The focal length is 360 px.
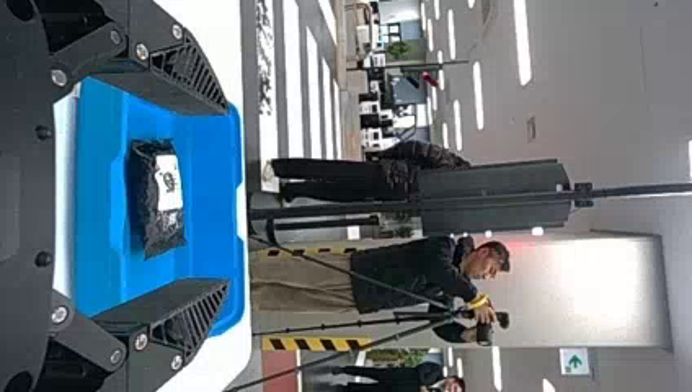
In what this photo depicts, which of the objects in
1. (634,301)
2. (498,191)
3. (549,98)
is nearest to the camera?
(498,191)

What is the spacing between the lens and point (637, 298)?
7.439 feet

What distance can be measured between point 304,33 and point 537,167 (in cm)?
362.8

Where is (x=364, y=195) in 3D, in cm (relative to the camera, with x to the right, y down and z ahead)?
(11.1, 0.8, 300.7)

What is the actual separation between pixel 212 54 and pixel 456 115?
7297 millimetres

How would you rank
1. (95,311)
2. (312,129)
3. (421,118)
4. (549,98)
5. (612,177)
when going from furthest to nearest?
(421,118)
(312,129)
(549,98)
(612,177)
(95,311)

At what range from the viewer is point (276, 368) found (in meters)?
2.856

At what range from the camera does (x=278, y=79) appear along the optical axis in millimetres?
3378

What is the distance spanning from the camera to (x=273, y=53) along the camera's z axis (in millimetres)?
3276

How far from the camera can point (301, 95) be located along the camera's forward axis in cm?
413.6

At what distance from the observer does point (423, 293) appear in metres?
1.993

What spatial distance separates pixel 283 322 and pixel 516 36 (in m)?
4.481

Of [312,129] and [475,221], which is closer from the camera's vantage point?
[475,221]

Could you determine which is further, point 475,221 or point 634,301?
point 634,301

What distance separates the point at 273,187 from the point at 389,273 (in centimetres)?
147.0

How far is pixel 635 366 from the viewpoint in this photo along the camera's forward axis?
2553mm

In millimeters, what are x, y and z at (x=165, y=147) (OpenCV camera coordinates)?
(-232, -58, 440)

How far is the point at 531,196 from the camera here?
166.5 centimetres

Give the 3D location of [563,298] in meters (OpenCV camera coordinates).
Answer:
(1.415, 0.692, 2.343)

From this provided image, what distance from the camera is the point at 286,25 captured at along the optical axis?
12.277ft

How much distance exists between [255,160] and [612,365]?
10.728 feet

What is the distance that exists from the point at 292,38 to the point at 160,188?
3951 mm

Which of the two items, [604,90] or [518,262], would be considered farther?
[604,90]
